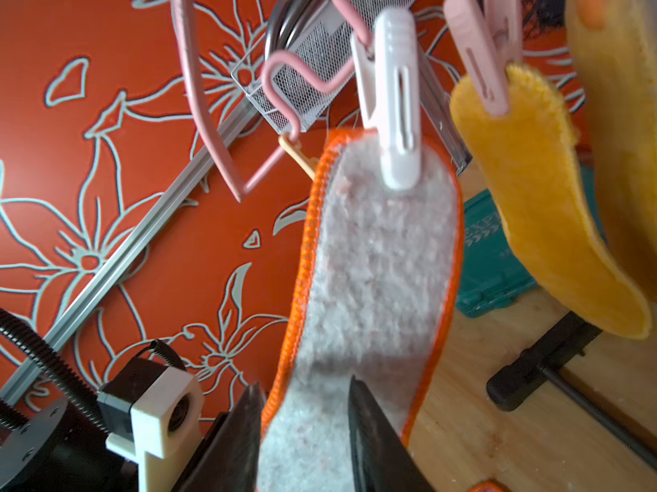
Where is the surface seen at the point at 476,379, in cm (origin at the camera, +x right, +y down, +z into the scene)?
(19.8, 16.8, 39.7)

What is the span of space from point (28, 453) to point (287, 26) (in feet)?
1.422

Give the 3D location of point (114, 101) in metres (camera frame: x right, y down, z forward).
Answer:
(-0.338, -0.213, 0.401)

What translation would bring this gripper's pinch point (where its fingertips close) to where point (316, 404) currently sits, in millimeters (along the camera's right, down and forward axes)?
(3, 7, 10)

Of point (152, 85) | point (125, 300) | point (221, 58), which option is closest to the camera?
point (152, 85)

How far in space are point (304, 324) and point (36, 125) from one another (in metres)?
0.540

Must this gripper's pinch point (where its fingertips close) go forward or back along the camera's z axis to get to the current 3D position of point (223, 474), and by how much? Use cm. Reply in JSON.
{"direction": "back", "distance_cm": 3.7}

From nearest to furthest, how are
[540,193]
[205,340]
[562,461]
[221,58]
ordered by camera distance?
[540,193] → [562,461] → [221,58] → [205,340]

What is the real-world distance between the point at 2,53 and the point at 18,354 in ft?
1.453

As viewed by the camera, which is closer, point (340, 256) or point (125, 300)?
point (340, 256)

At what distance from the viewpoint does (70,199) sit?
0.408 meters

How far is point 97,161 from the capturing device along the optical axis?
1.345 feet

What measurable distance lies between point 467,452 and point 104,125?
0.668 metres

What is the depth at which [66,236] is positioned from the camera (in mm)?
418

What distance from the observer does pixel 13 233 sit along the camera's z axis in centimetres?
38.8

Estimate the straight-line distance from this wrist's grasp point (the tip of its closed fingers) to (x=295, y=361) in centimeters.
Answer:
1.1

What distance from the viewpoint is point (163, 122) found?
43.6 cm

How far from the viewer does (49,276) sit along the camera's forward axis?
422 mm

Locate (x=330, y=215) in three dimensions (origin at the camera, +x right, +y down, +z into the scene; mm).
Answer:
(0, -10, 92)

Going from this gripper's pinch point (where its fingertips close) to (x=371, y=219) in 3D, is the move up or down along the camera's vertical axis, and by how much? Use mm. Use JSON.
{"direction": "up", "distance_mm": 57}

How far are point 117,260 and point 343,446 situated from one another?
49.1 cm

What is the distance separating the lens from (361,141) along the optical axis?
0.296 feet

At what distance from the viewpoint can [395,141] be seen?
0.090m

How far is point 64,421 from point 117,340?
1.305 ft

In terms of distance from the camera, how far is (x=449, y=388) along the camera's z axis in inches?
16.19

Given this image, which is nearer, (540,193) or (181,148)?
(540,193)
